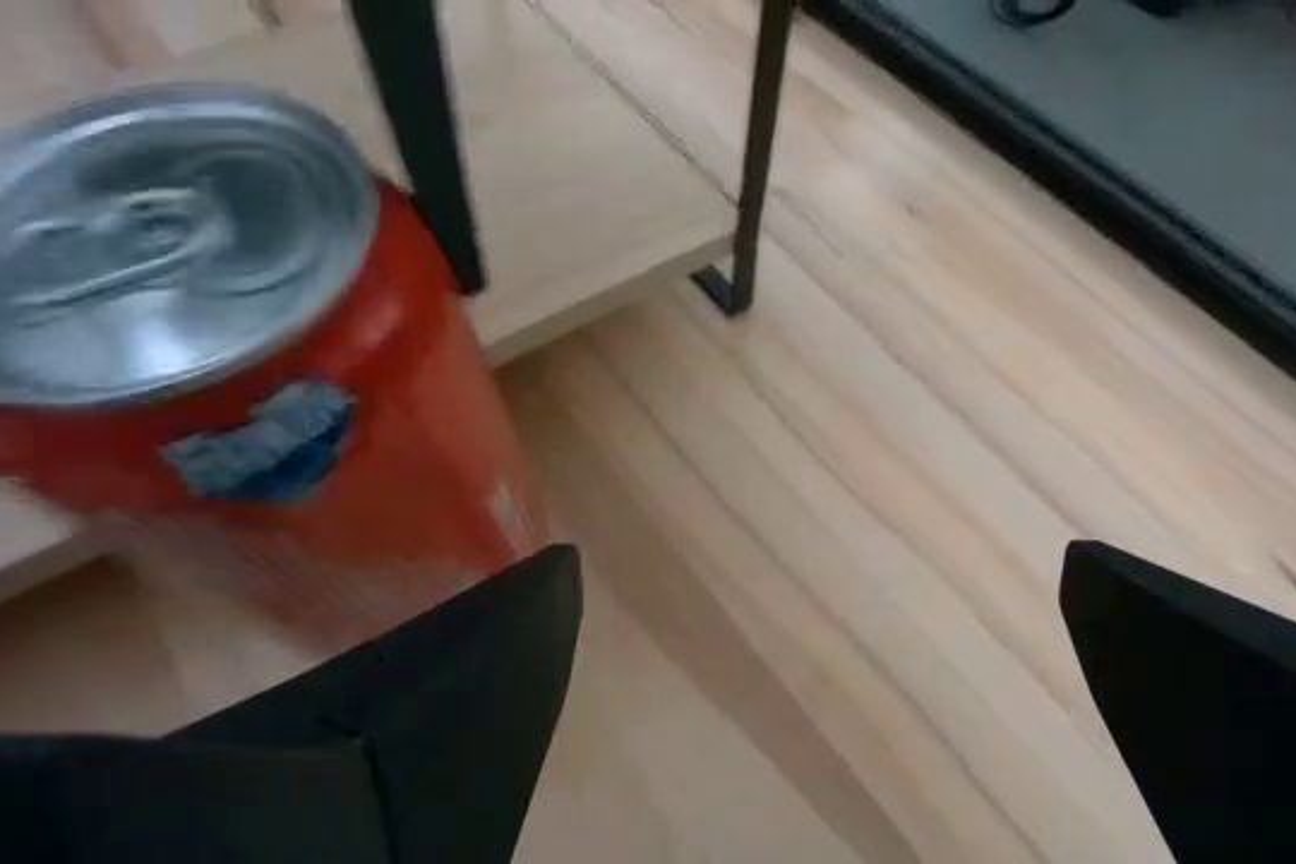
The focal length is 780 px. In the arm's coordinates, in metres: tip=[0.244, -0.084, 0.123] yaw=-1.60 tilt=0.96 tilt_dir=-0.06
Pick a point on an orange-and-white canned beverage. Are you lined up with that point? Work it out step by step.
Orange-and-white canned beverage: at (248, 406)
Going straight down, the gripper lands at: (768, 774)
Gap right in the picture ≈ -0.076 m
Gap up in the picture ≈ 0.012 m
Picture right, in the arm's axes = (cos(yaw), sin(yaw)) = (cos(-1.60), sin(-1.60)) = (-0.029, -1.000)
Picture up, in the arm's axes = (-sin(yaw), cos(yaw)) = (1.000, -0.029)
Move = gap right * picture right + gap up * picture up = -0.076 * (-0.029, -1.000) + 0.012 * (1.000, -0.029) = (0.014, 0.076) m
Goal = tip + move = (0.244, -0.084) + (0.014, 0.076) = (0.258, -0.008) m
Distance to move = sqrt(0.014^2 + 0.076^2) = 0.077 m
Lined up (within 0.02 m)? 0.077 >= 0.02, so no
